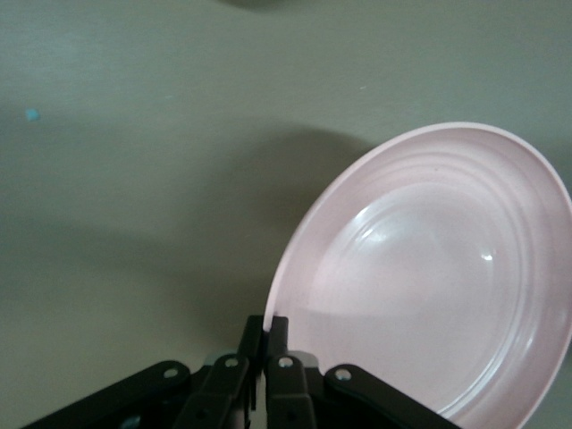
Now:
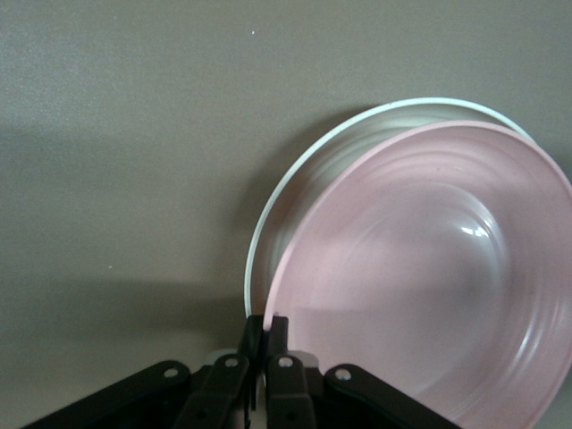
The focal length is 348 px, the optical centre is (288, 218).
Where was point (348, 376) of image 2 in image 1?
on the gripper
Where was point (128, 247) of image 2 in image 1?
[260, 223]
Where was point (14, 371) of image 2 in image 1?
[176, 298]
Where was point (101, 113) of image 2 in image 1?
[258, 134]
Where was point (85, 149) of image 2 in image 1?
[244, 156]
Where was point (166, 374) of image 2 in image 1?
on the gripper
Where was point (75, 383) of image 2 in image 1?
[211, 312]
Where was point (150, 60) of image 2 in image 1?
[294, 102]
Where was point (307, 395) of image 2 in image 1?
on the gripper
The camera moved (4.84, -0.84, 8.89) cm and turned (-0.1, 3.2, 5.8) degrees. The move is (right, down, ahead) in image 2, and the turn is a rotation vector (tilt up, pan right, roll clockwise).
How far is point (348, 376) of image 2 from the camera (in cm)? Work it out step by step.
Same point in image 1: it moves with the camera, so can't triangulate
Depth ≈ 10.8 cm
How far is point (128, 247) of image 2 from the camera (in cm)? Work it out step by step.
Same point in image 1: (260, 223)
Lens distortion: small
Corrected for the turn = (260, 223) rotated by (0.1, -3.2, -5.8) degrees = (241, 226)
Parallax in x = 241 - 128 = 113 px
Pixels from centre = 241 - 288 = -47 px
Depth = (focal length · move right - pixels from centre · move ahead) / parallax = (348 · 4.84 - (-47) · 8.89) / 113 = (1684.32 - (-417.83)) / 113 = 2102.15 / 113 = 18.6 cm
